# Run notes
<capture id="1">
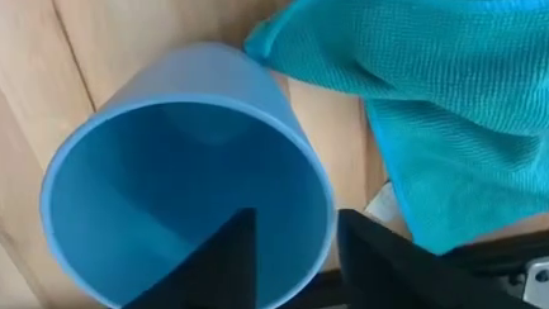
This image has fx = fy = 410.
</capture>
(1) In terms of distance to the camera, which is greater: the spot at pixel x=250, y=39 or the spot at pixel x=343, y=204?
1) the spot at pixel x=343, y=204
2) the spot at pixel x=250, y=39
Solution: 1) the spot at pixel x=343, y=204
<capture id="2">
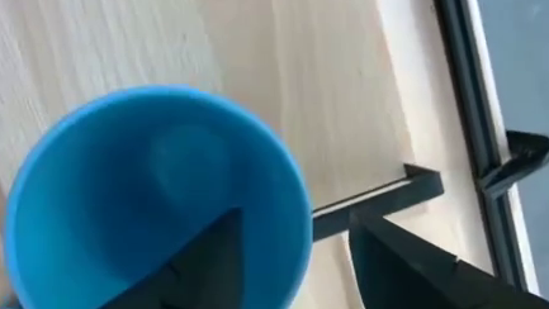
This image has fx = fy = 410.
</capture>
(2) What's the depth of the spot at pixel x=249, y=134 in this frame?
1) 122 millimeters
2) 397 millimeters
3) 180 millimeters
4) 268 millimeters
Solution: 1) 122 millimeters
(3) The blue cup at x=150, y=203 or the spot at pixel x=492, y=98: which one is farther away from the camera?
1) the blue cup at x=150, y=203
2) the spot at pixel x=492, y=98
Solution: 2) the spot at pixel x=492, y=98
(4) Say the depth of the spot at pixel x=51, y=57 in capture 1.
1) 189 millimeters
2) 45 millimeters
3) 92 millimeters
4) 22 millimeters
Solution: 1) 189 millimeters
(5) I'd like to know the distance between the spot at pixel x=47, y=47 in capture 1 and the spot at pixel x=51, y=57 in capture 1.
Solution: 5 millimeters.
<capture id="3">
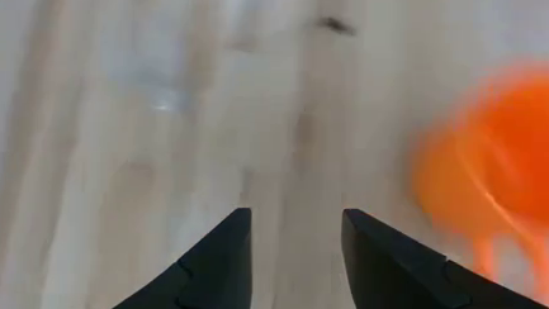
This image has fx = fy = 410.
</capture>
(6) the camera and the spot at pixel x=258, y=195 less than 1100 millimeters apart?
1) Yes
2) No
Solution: 1) Yes
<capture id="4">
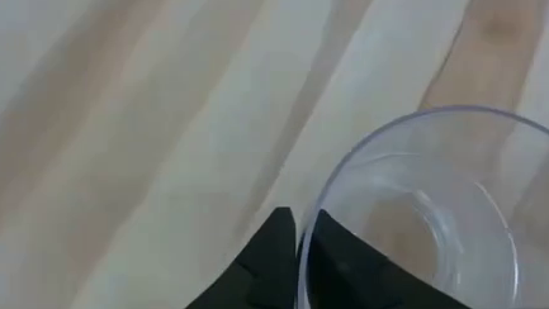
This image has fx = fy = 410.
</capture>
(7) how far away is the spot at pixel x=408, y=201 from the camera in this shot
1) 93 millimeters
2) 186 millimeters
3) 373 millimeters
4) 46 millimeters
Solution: 2) 186 millimeters
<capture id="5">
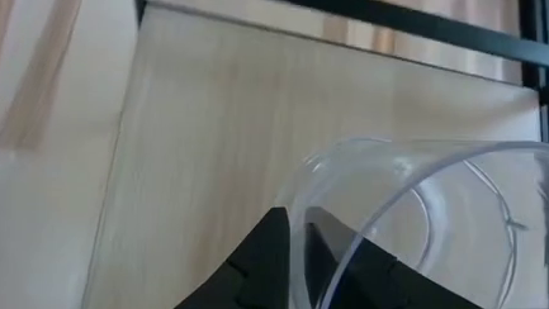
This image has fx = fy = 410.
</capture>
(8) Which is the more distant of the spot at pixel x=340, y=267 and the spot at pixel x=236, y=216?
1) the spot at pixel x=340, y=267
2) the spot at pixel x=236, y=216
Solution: 2) the spot at pixel x=236, y=216
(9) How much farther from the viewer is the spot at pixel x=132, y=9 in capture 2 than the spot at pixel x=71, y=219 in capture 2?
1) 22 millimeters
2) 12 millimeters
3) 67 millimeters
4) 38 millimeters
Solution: 3) 67 millimeters
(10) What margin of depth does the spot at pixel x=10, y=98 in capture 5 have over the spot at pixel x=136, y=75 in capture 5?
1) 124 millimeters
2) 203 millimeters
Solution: 1) 124 millimeters
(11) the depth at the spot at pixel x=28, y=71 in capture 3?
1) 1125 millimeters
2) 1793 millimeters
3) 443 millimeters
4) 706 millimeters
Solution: 3) 443 millimeters
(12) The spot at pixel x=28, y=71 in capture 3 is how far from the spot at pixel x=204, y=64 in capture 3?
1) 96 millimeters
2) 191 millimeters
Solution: 2) 191 millimeters
